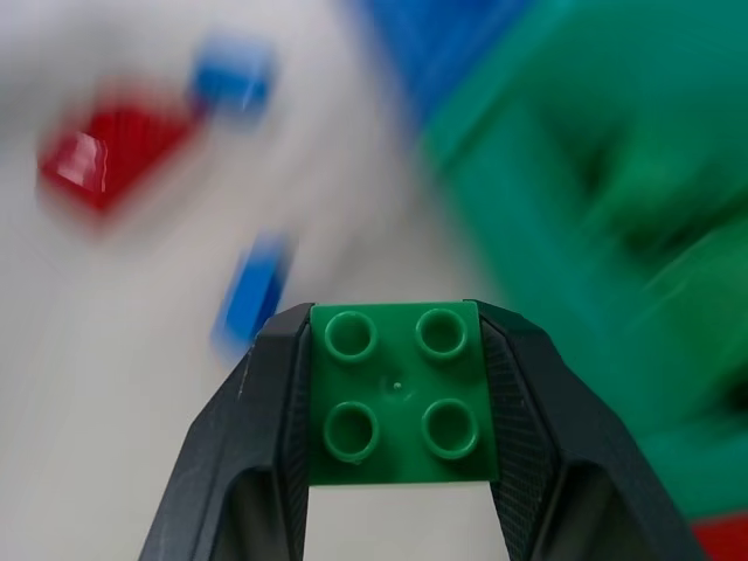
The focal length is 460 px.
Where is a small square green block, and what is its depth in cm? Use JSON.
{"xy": [400, 396], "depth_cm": 8.1}
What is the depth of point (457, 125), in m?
0.137
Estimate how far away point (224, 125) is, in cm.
19.9
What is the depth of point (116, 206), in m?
0.175
